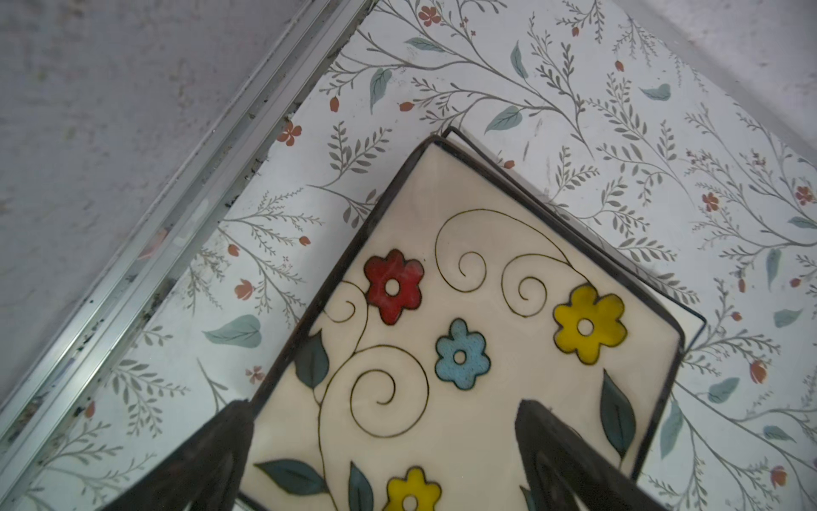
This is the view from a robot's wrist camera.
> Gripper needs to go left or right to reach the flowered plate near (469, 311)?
Going by the photo, right.
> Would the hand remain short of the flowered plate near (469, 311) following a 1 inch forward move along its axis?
yes
